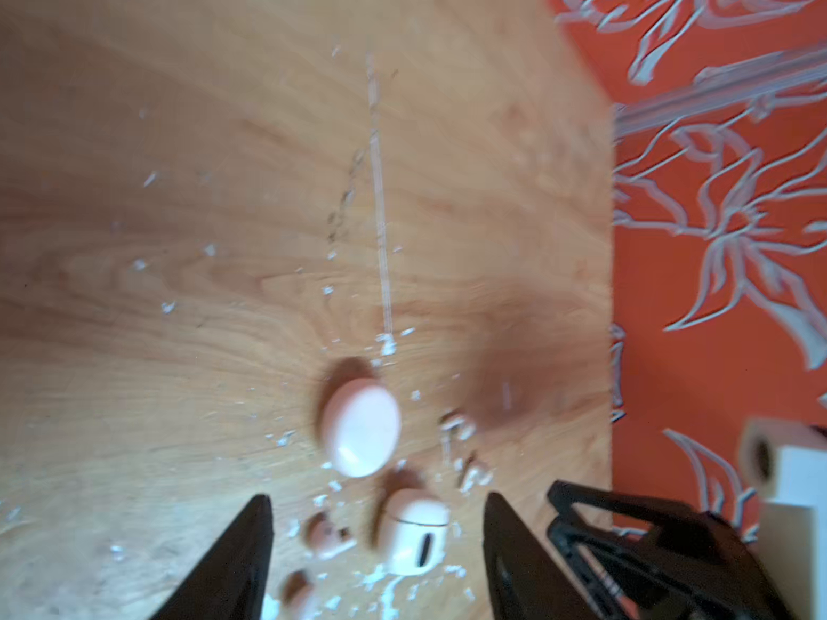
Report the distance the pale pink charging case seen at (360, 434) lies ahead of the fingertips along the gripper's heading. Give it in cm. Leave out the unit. 8.2
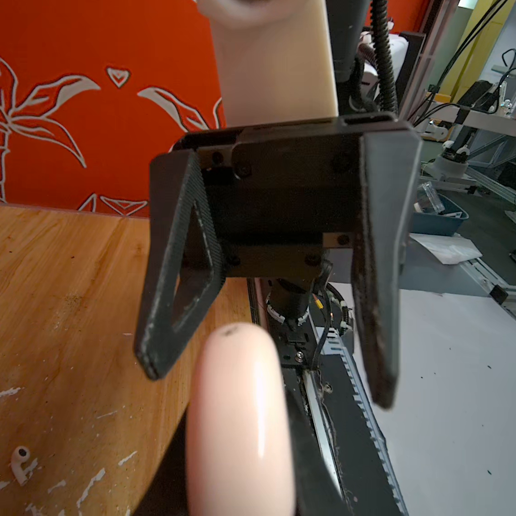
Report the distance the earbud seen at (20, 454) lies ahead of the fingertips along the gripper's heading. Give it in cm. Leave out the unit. 10.9
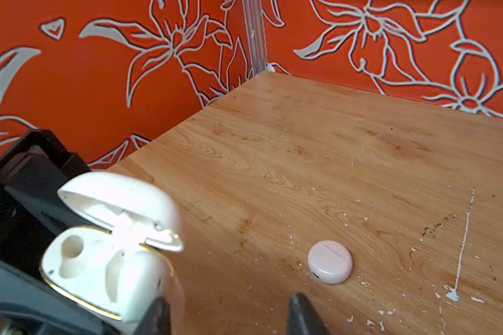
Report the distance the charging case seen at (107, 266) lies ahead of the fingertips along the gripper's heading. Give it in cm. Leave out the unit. 1.9
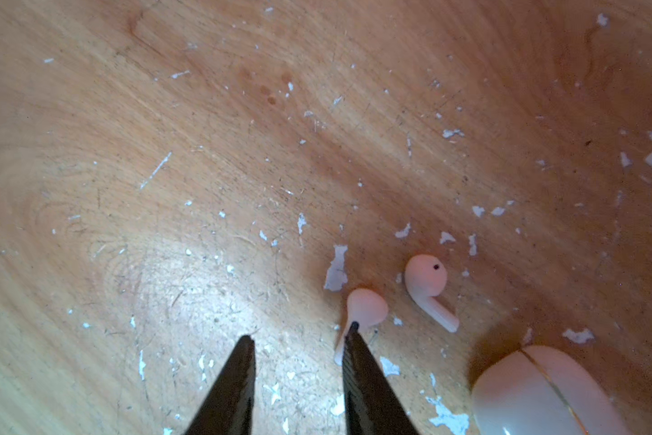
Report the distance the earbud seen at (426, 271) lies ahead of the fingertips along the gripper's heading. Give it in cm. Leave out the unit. 3.1
